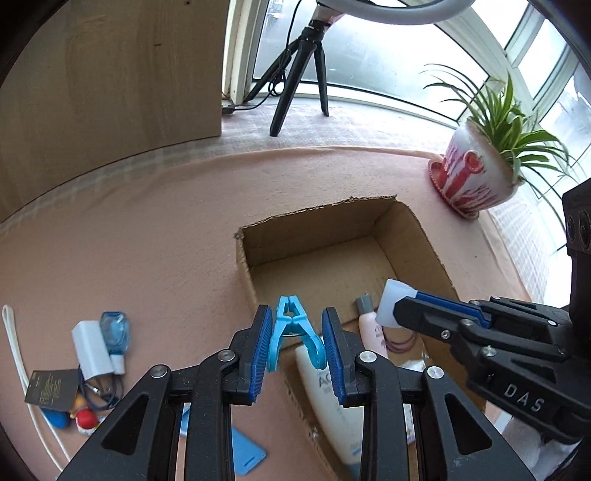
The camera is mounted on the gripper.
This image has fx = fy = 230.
Q1. How do the small blue bottle @ column 115, row 329 and the potted plant @ column 477, row 174 compare, which is closer to the camera?
A1. the small blue bottle

Q2. Give the depth of the tripod @ column 299, row 70 relative to the camera.
A2. approximately 0.261 metres

Q3. Estimate depth: the open cardboard box @ column 417, row 229.
A3. approximately 0.216 metres

Q4. Give the depth of point column 256, row 430 relative to the camera.
A4. approximately 0.155 metres

Q5. From where this photo was taken, how far away is point column 133, row 97?
A5. approximately 0.188 metres

Q6. Estimate the camera's range to point column 179, row 342.
A6. approximately 0.176 metres

Q7. Give me the depth of point column 336, row 224.
A7. approximately 0.220 metres

Q8. Please determine whether point column 312, row 170 is closer to the camera than point column 414, row 133.
A8. yes

